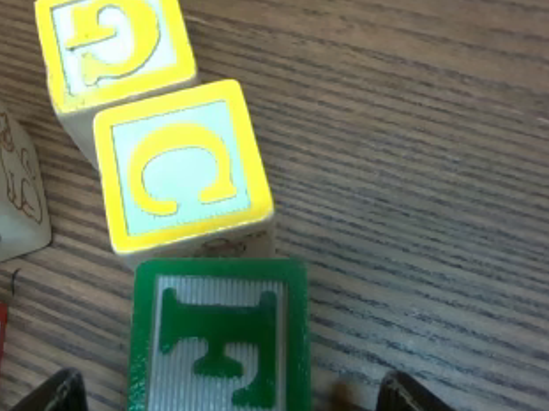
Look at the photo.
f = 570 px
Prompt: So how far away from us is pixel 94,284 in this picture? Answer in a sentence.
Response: From where the picture was taken, pixel 94,284 is about 12.8 centimeters away.

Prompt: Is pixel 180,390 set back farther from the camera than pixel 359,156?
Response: No

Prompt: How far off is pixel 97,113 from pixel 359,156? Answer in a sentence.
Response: The vector from pixel 359,156 to pixel 97,113 has a length of 6.2 centimeters.

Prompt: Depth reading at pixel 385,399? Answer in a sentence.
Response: Measured from the camera, pixel 385,399 is 9.1 centimeters away.

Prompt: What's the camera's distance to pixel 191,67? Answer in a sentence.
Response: The distance between the camera and pixel 191,67 comes out to 11.2 centimeters.

